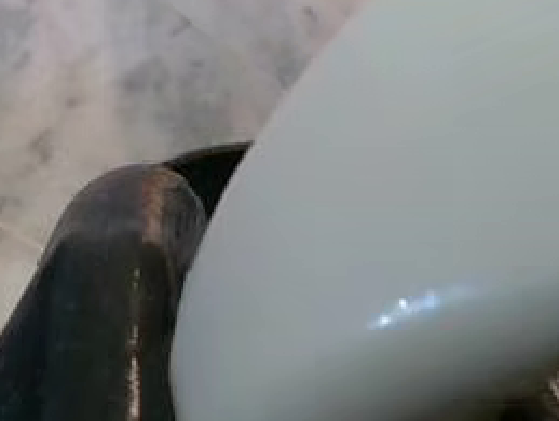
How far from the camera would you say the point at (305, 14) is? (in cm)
Approximately 128.1 centimetres
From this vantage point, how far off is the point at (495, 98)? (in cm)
Approximately 6.7 centimetres
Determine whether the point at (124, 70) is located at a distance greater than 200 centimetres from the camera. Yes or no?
No
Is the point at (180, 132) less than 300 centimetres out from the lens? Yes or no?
Yes
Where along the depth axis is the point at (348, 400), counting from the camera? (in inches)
Approximately 2.7 inches
